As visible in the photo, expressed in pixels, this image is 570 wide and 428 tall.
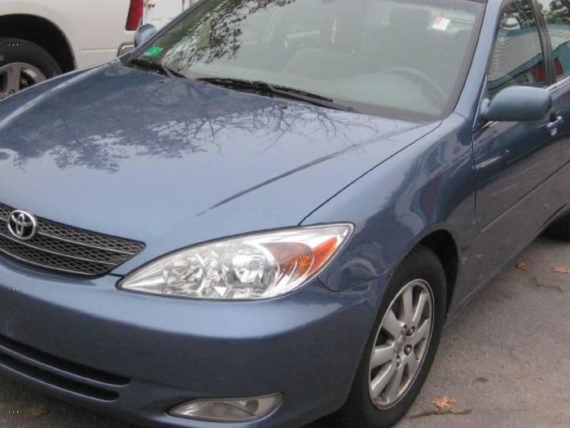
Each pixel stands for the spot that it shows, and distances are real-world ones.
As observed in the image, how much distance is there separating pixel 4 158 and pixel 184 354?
43.0 inches

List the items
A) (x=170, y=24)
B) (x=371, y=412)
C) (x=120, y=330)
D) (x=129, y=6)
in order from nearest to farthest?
1. (x=120, y=330)
2. (x=371, y=412)
3. (x=170, y=24)
4. (x=129, y=6)

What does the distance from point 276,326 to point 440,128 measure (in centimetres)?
125

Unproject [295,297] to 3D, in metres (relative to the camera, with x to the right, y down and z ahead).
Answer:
(0.03, 0.25, 2.65)

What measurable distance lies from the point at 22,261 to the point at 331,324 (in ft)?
3.27

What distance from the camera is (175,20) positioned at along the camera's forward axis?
4.56m

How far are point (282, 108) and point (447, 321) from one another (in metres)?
1.11

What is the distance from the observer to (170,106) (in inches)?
139

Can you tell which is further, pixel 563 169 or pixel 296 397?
pixel 563 169

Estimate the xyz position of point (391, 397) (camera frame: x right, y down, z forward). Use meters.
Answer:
(0.39, 0.67, 3.28)

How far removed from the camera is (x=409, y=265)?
3.12 m

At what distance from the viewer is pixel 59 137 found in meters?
3.23

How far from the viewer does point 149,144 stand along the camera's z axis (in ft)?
10.4

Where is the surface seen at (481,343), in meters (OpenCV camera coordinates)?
(0.93, 0.62, 4.24)

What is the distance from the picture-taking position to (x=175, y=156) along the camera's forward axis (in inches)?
121

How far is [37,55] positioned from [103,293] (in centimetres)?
385

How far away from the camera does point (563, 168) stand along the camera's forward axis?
4745 mm

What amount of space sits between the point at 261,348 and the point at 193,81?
5.42 feet

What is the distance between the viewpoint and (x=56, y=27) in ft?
20.2

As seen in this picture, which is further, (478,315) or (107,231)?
(478,315)

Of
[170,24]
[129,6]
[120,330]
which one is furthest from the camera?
[129,6]

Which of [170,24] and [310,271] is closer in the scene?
[310,271]

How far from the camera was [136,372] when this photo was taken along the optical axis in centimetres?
261
